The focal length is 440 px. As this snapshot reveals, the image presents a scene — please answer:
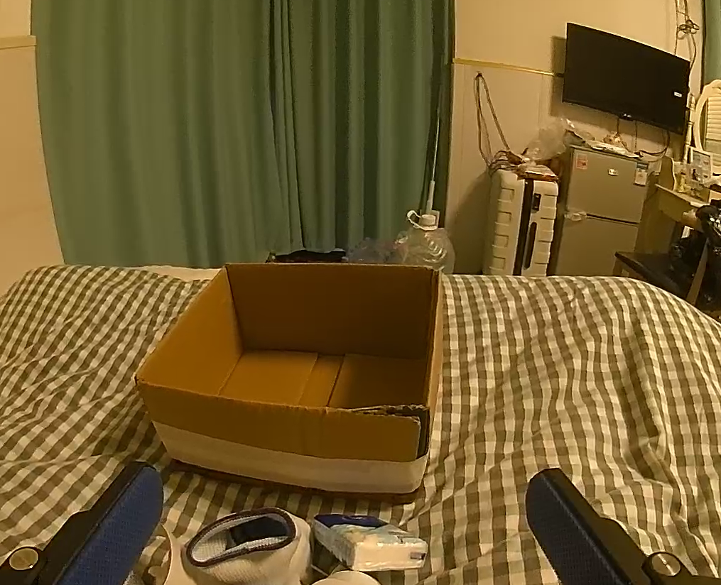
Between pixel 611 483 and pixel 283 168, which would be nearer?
pixel 611 483

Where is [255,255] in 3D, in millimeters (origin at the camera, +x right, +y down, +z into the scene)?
(-528, -194, 2169)

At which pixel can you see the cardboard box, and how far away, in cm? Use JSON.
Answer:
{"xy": [304, 376], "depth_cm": 45.5}

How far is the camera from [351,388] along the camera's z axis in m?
0.438

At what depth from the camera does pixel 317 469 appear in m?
0.302

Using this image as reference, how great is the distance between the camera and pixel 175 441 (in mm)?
318

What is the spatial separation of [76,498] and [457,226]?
2224 mm

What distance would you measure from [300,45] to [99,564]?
2187 mm

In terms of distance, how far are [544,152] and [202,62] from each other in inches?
62.27

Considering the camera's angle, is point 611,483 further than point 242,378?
No

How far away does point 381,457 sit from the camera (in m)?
0.287

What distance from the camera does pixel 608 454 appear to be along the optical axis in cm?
30.4

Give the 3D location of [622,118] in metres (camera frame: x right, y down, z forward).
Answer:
(1.382, -0.967, 1.897)

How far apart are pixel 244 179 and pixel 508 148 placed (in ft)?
4.300

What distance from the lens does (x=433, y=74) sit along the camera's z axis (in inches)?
78.03

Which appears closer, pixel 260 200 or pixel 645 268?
pixel 645 268

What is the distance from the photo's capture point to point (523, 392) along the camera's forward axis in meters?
0.386

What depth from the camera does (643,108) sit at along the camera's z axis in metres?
1.813
